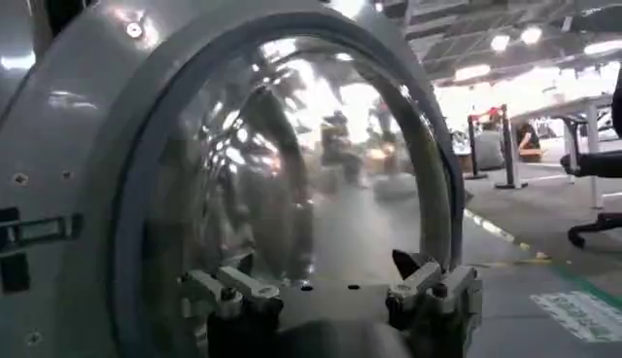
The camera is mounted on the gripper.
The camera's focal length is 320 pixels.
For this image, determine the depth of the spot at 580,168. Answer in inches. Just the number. 69.3
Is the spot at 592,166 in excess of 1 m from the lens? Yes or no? yes
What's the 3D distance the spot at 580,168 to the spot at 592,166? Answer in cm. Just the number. 5.0
